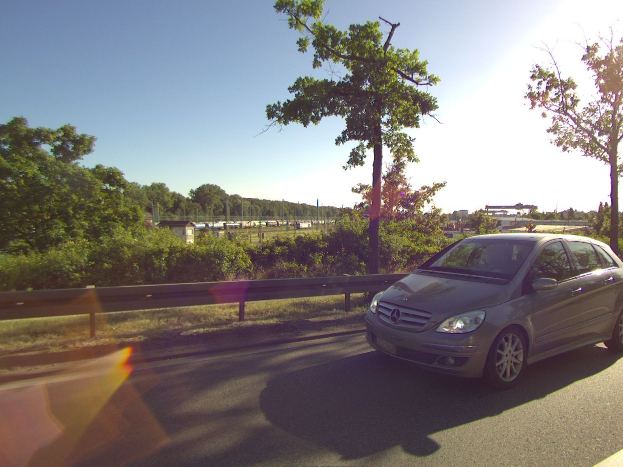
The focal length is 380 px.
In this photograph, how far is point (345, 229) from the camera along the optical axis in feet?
41.5

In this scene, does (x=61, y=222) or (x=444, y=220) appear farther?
(x=444, y=220)

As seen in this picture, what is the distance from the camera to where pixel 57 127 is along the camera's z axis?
1450cm

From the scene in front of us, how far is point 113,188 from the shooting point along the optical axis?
45.2ft

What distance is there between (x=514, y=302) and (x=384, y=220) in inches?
390

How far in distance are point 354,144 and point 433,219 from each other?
827cm

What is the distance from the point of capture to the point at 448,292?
15.8ft

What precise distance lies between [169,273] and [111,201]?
6504mm

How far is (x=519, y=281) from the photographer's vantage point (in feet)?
14.7

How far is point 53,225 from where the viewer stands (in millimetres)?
11969

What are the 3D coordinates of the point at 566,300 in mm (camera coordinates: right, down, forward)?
(3042, 765, 4448)

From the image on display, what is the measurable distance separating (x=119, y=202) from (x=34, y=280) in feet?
20.0

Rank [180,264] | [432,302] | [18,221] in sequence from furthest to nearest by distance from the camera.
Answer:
[18,221] → [180,264] → [432,302]

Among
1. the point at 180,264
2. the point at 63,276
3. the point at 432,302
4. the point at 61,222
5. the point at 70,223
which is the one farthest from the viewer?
the point at 70,223

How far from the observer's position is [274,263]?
10.6 m

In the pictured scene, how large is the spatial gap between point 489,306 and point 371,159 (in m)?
4.44

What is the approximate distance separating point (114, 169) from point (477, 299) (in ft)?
43.3

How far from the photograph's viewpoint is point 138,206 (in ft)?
46.8

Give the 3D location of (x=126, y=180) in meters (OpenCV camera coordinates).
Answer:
(-6.57, -1.80, 13.97)

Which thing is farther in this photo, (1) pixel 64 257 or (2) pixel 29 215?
(2) pixel 29 215

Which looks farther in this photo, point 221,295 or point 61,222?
point 61,222

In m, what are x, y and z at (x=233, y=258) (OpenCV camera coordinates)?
(-2.05, 0.64, 10.25)

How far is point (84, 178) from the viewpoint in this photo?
12653mm
